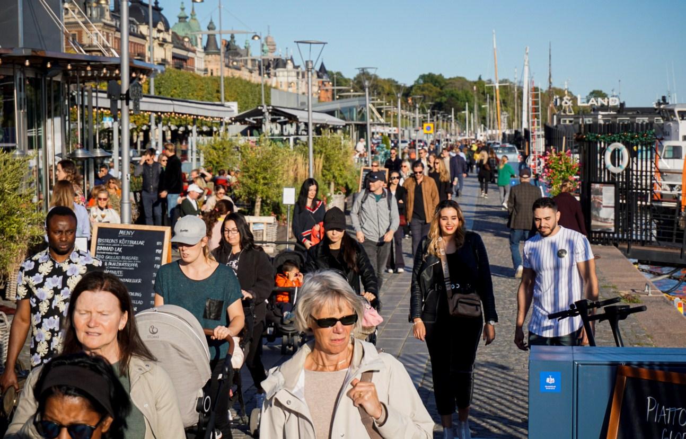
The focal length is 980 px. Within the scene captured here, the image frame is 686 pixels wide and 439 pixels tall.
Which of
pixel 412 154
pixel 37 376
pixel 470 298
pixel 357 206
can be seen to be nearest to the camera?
pixel 37 376

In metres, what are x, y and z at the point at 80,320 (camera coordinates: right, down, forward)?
(-1.06, 0.41, 3.95)

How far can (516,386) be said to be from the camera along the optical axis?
8547 mm

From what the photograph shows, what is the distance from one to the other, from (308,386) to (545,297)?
3.58m

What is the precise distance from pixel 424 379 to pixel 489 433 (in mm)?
1806

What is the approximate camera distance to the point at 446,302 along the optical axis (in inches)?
266

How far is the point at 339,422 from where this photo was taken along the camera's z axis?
3625mm

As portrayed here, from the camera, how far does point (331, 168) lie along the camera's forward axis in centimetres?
2855

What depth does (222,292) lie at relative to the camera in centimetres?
592

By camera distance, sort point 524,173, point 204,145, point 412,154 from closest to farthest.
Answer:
point 524,173, point 204,145, point 412,154

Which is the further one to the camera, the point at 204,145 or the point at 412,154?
the point at 412,154

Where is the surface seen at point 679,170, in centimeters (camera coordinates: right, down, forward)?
(829, -120, 2403)

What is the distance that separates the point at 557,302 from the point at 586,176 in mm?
13482

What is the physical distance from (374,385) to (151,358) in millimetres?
947

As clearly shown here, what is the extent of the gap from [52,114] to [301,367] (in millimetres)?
17655

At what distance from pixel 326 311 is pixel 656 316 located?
28.9 feet

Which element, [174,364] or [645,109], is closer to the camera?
[174,364]

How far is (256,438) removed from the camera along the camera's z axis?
5.80 m

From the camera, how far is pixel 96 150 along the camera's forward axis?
21.2 metres

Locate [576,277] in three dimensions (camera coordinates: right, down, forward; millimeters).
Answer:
(1670, 417, 6984)

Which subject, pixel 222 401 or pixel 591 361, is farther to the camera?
pixel 222 401

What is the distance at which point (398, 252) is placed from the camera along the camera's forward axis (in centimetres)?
1659

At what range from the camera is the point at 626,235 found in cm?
1931
